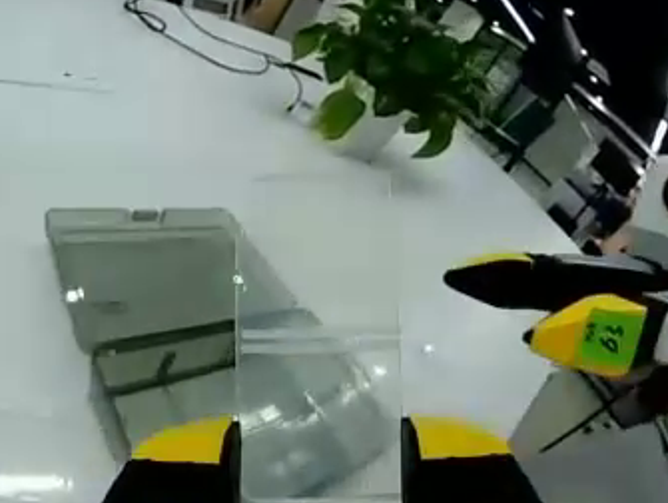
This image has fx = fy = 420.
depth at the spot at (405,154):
949mm
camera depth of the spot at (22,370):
185mm
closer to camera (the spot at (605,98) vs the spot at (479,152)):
The spot at (479,152)
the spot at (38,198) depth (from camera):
274mm
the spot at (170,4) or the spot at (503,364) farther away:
The spot at (170,4)
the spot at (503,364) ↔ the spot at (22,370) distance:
509mm
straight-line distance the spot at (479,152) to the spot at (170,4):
1380mm
